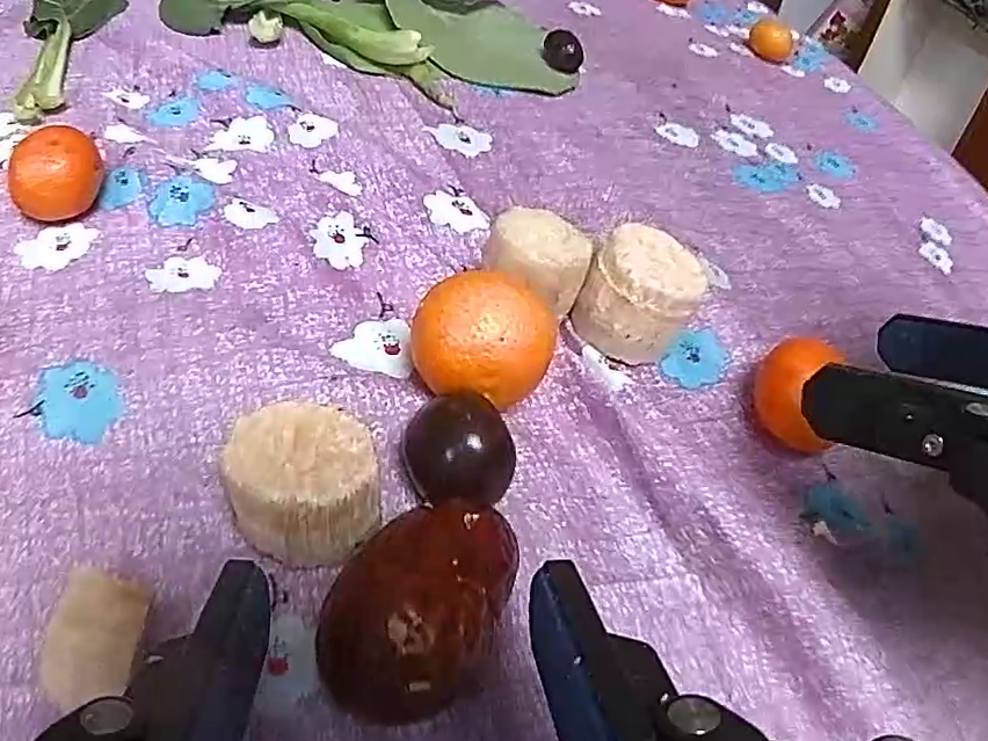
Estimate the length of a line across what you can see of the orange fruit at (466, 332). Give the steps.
True size ≈ 3.4 cm
Opposite edges: (413, 320), (552, 352)
Apparent size = sqrt((552 - 413)^2 + (352 - 320)^2) = 143 px
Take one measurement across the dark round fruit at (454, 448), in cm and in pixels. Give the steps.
True size ≈ 2.5 cm
Opposite edges: (402, 448), (514, 448)
Apparent size = 514 - 402 = 112 px
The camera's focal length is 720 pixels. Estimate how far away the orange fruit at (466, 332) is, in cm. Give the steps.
Depth = focal length * true size / apparent size = 720 * 3.4 / 143 = 17.1 cm
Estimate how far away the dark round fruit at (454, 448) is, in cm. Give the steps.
Depth = focal length * true size / apparent size = 720 * 2.5 / 112 = 16.1 cm
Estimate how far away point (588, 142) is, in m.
0.283
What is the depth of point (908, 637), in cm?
15.5
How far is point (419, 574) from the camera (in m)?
0.126
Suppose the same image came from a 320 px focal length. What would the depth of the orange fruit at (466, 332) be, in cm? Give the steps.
Depth = focal length * true size / apparent size = 320 * 3.4 / 143 = 7.6 cm
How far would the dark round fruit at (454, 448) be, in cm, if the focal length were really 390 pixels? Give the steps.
Depth = focal length * true size / apparent size = 390 * 2.5 / 112 = 8.7 cm
